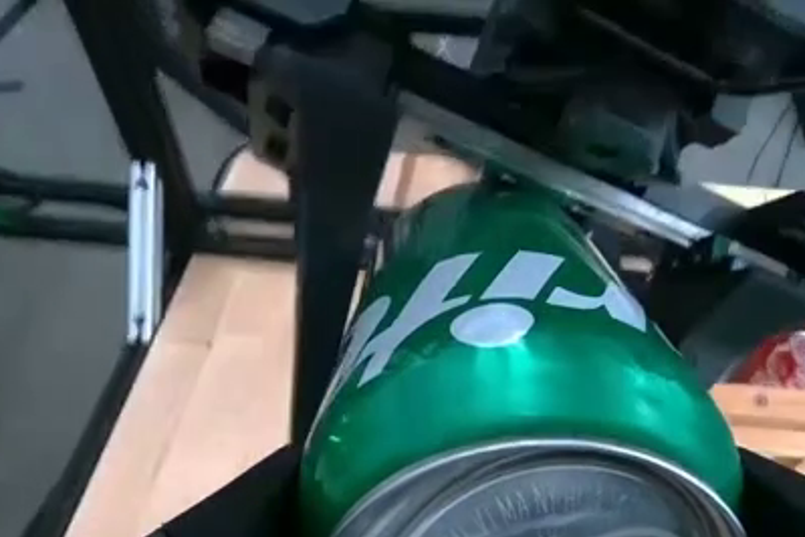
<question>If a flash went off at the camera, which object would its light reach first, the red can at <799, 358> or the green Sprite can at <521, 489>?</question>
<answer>the green Sprite can</answer>
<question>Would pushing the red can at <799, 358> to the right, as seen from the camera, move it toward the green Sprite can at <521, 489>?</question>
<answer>no</answer>
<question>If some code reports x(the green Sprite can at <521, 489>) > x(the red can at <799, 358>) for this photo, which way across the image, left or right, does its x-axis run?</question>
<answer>left</answer>
